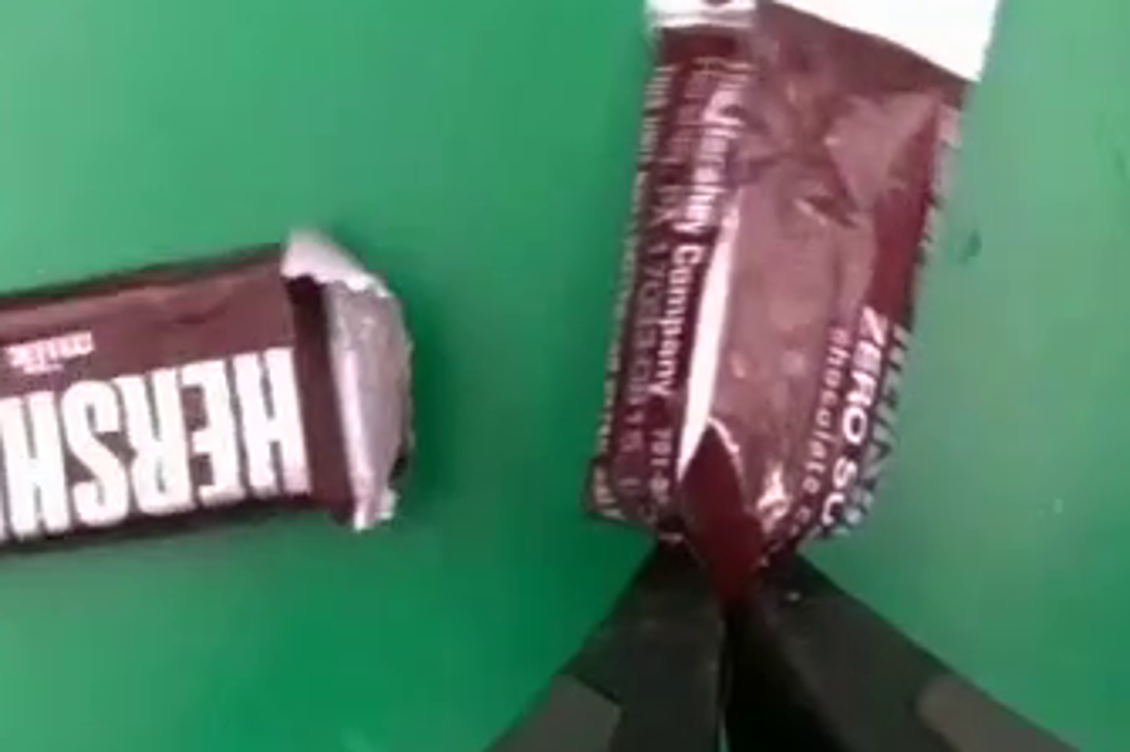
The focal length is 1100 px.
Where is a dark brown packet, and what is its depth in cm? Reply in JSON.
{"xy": [811, 82], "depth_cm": 9.5}
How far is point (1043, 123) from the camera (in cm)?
11.1
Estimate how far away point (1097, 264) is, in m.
0.111
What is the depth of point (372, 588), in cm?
11.7
